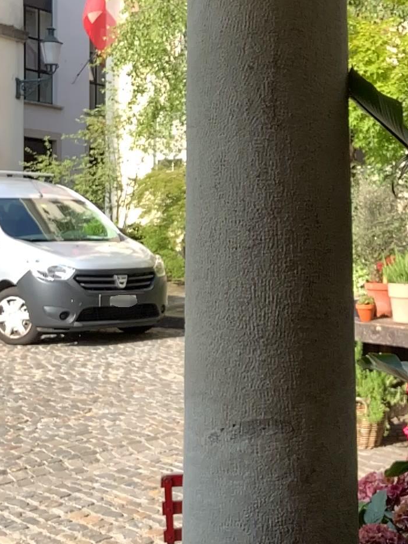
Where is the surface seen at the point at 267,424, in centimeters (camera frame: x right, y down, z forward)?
(13, 31, 188)

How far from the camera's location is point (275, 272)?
1.86m

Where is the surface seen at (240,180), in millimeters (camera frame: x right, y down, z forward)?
(74, -182, 1862)

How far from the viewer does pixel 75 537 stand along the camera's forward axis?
4145mm

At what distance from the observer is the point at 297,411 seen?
6.17ft

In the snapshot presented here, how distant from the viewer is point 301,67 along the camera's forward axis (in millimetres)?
1861

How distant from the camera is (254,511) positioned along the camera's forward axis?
6.20ft

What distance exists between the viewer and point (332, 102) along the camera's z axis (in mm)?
1903

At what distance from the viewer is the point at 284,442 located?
1.88 m

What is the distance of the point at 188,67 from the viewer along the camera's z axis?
1.94m

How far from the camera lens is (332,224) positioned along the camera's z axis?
6.26ft
